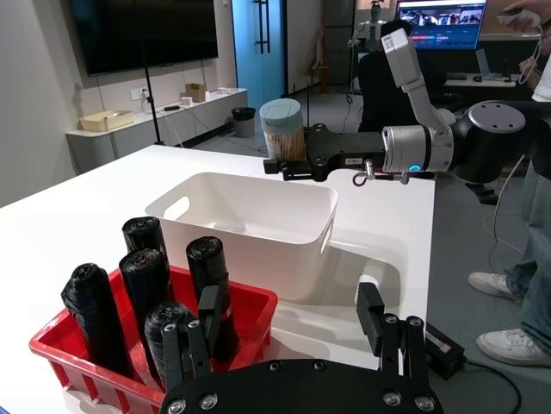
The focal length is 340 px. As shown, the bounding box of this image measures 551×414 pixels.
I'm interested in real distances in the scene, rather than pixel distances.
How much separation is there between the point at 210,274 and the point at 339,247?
0.342 metres

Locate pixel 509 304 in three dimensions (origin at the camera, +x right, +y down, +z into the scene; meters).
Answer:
(0.987, 0.399, 1.410)

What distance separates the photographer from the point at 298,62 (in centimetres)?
546.2

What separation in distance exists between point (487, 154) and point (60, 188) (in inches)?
40.94

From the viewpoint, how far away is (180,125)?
3.281 m

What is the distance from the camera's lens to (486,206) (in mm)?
2229

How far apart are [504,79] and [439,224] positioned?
6.996ft

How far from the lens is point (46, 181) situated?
267.1 centimetres

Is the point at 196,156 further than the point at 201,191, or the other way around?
the point at 196,156

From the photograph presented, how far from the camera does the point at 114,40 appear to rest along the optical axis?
9.145ft

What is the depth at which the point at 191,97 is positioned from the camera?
3600 mm

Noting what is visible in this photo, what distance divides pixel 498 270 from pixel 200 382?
73.90 inches

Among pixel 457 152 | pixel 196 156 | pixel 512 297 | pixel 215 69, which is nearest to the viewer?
pixel 457 152

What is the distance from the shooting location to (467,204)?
7.398ft

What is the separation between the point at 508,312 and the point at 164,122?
2890 mm

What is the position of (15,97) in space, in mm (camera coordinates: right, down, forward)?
(-1845, -797, 2383)

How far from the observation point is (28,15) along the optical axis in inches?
92.37

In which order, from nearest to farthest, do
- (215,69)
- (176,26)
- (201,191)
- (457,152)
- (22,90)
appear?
(457,152), (201,191), (22,90), (176,26), (215,69)

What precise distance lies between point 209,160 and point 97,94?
2.330 m

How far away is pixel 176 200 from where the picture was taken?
649 mm

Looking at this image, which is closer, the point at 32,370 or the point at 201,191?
the point at 32,370

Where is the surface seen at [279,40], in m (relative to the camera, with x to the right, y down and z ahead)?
(0.063, -2.506, 4.996)

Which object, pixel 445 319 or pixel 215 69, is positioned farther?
pixel 215 69
